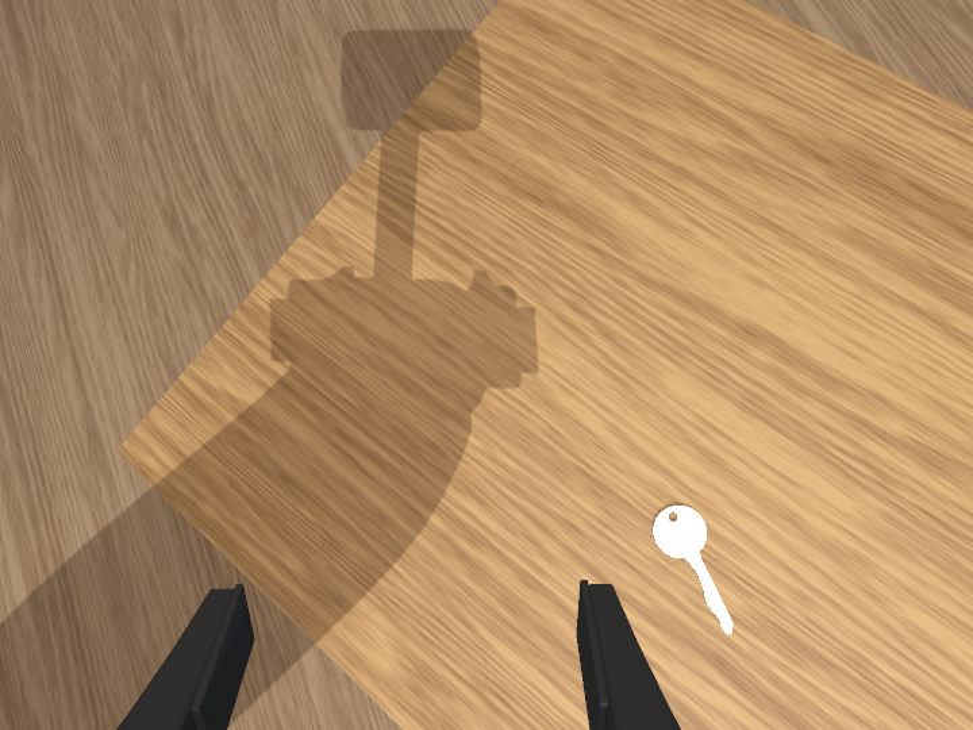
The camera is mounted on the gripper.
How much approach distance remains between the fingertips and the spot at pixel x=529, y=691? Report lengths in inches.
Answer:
5.2 inches ahead.
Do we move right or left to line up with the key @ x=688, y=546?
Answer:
Hmm, right.
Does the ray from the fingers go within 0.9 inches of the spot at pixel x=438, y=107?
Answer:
Yes.
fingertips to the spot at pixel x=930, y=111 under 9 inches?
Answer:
No.
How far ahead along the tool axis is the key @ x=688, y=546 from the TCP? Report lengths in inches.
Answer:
The key @ x=688, y=546 is 6.4 inches ahead.
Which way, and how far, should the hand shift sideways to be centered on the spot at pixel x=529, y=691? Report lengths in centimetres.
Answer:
Should be 3.0 centimetres right.
